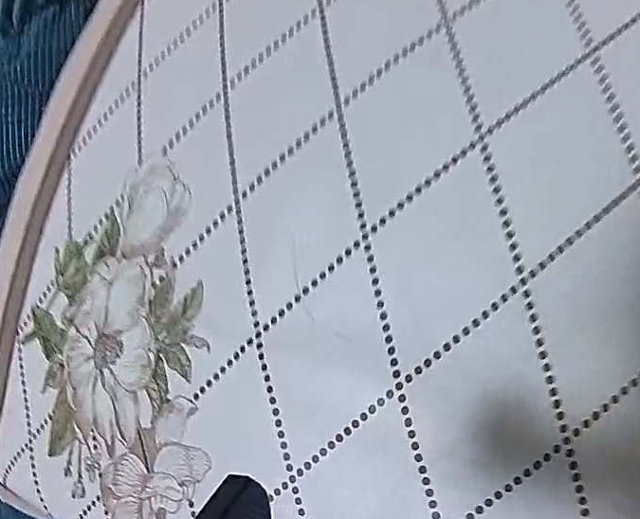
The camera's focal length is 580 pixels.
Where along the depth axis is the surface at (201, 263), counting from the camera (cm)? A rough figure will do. 27cm
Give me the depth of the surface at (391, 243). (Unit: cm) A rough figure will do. 23cm
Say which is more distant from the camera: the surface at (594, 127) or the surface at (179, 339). the surface at (179, 339)
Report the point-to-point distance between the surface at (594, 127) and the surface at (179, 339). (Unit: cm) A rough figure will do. 20cm
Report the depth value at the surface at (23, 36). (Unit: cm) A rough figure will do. 69cm
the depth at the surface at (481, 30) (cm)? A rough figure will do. 24cm
